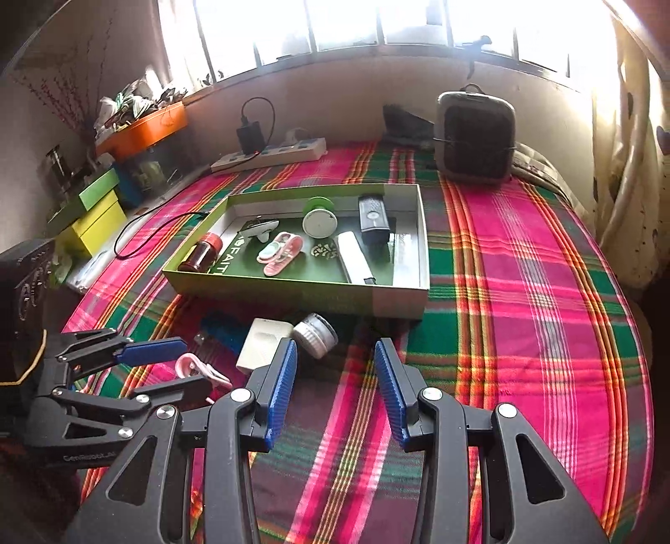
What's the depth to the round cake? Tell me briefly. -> No round cake in view, so I can't say.
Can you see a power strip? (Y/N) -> Y
